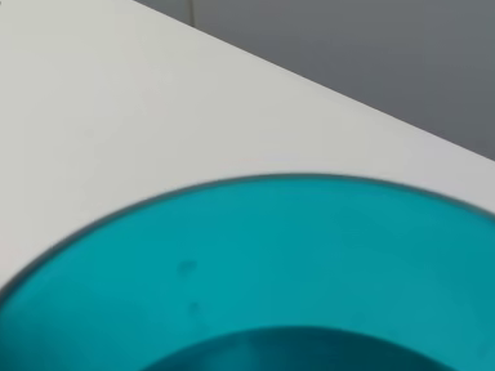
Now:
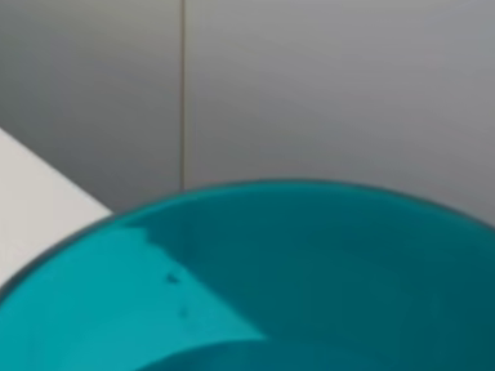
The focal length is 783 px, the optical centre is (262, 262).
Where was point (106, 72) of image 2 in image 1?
out of view
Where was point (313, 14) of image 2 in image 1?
out of view
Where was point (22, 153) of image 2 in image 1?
out of view
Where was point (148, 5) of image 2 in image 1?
out of view
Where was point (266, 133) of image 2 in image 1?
out of view
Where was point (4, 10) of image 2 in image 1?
out of view
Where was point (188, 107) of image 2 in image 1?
out of view
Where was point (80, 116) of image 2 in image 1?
out of view
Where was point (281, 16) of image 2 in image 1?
out of view
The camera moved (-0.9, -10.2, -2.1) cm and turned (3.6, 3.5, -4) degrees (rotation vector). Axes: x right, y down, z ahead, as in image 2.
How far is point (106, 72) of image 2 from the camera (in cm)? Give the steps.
In image 1: out of view, so can't triangulate
Depth by eye: about 53.5 cm
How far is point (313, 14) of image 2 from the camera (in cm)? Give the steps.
In image 1: out of view, so can't triangulate
Depth by eye: about 40.9 cm
